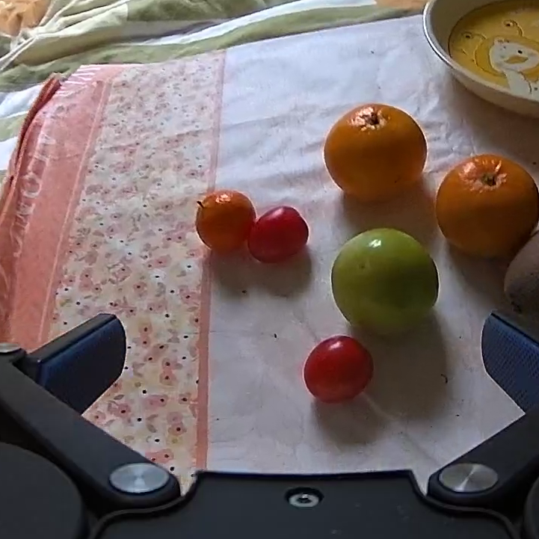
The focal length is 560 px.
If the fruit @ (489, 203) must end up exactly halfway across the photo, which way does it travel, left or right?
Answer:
left
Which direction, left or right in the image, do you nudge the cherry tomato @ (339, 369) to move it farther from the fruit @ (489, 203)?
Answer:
left
